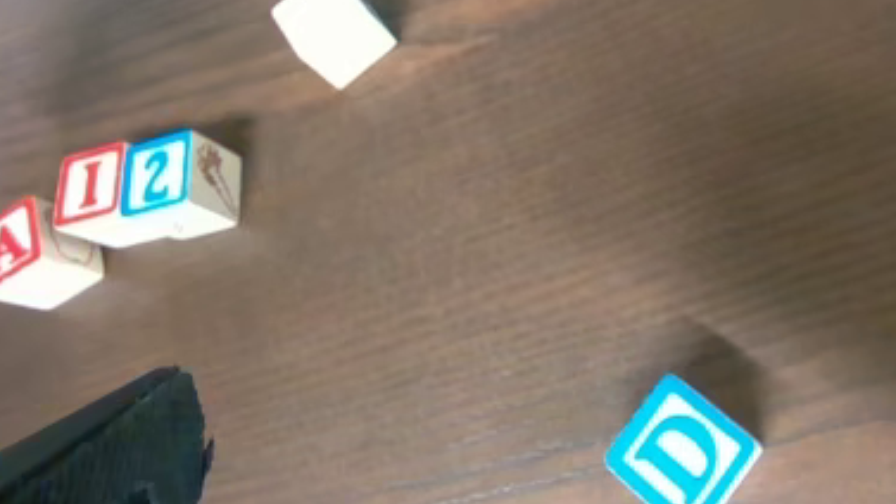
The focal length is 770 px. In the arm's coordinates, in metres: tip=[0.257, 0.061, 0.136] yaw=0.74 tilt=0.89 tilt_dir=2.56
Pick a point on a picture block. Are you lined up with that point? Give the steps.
Picture block: pixel (36, 265)
Going straight down, the gripper lands at: (698, 459)
Error right in the image ≈ -0.240 m
Error up in the image ≈ 0.066 m
Image right, in the arm's axes = (cos(yaw), sin(yaw)) = (cos(0.74), sin(0.74)) = (0.738, 0.674)
Image up, in the arm's axes = (-sin(yaw), cos(yaw)) = (-0.674, 0.738)
Move = error right · image right + error up · image up = -0.240 · (0.738, 0.674) + 0.066 · (-0.674, 0.738) = (-0.222, -0.113) m
Target = tip + move = (0.257, 0.061) + (-0.222, -0.113) = (0.035, -0.052) m
Length of the move = √((-0.222)² + (-0.113)²) = 0.249 m
Lined up (within 0.02 m)? 0.249 ≥ 0.02, so no
